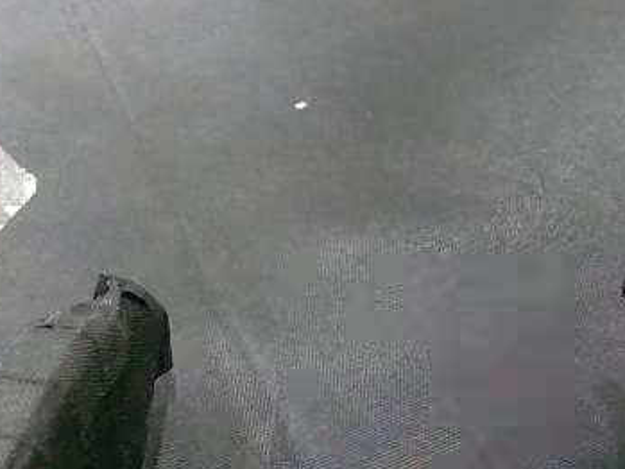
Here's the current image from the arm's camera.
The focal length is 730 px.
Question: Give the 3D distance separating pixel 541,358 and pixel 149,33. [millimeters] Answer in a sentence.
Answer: Measured in 3D, the distance from pixel 541,358 to pixel 149,33 is 127 mm.

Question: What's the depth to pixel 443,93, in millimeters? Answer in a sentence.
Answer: The z-distance from the camera to pixel 443,93 is 174 mm.

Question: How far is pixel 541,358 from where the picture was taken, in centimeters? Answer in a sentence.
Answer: Along the camera's viewing axis, pixel 541,358 is 12.6 cm out.

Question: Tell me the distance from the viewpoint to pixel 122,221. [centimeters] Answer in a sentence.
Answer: The depth of pixel 122,221 is 14.6 cm.

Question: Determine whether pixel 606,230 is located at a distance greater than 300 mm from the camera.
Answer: nope

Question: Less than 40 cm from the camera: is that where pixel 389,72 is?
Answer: yep

